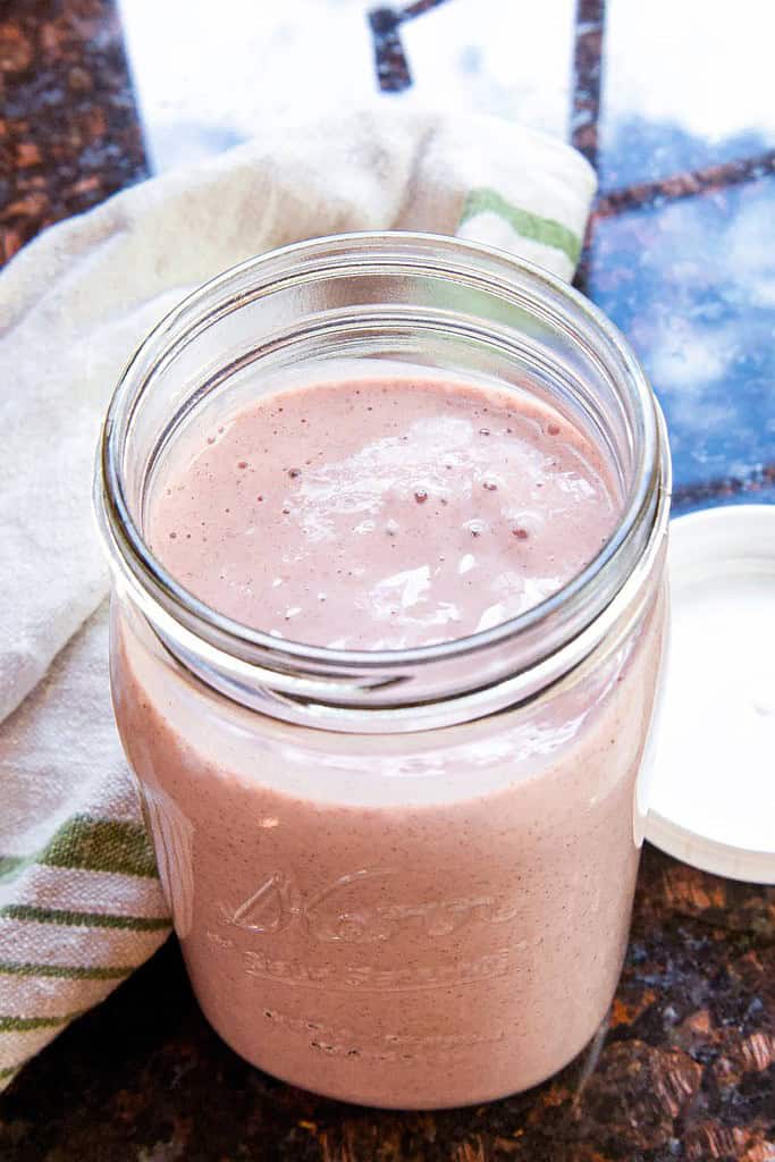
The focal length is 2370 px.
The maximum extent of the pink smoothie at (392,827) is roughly 11.4 centimeters.
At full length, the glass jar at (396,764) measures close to 13.4 centimeters.
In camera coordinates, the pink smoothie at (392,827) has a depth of 34.6 centimeters.
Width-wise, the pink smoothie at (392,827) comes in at 8.0 centimeters.
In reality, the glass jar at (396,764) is 8.3 centimeters wide.
